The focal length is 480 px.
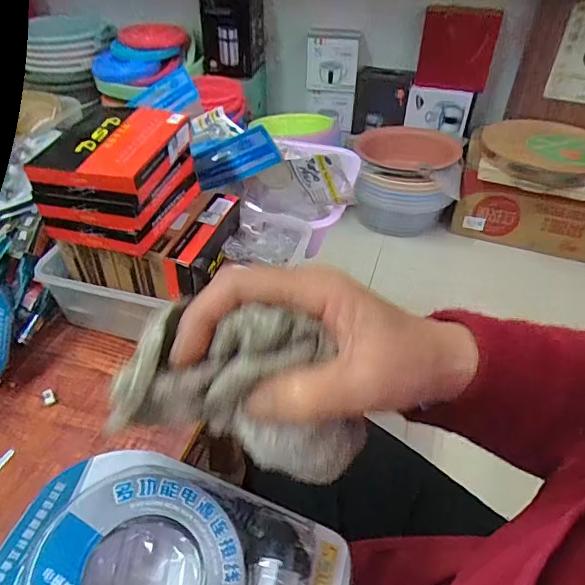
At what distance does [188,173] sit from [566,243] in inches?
52.62

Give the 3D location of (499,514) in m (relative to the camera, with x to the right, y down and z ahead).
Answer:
(0.201, 0.215, 0.463)

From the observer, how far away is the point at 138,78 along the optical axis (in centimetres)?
158.2

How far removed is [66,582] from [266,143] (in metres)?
0.442

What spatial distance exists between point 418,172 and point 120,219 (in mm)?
1054

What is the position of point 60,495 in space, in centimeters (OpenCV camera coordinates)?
(-11.9, 10.4, 24.6)

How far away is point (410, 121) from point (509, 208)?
17.37 inches

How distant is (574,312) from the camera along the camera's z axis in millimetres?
1568

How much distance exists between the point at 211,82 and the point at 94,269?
1.142 m

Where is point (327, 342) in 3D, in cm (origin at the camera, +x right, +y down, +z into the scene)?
(1.5, 2.1, 20.1)

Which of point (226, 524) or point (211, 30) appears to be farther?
point (211, 30)

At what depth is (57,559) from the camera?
20.6cm

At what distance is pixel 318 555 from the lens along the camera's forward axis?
270 mm

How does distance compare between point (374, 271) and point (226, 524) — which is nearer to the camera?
point (226, 524)

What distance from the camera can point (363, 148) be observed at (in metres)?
1.603

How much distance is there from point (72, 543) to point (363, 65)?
157.5cm

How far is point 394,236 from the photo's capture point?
1.519 m

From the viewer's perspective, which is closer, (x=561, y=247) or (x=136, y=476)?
(x=136, y=476)

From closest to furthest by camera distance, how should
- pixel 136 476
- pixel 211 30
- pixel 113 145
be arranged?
pixel 136 476, pixel 113 145, pixel 211 30

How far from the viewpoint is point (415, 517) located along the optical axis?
1.585 feet

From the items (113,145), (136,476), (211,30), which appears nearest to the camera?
(136,476)

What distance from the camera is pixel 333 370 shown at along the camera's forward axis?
0.639 ft

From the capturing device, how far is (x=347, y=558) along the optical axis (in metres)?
0.274
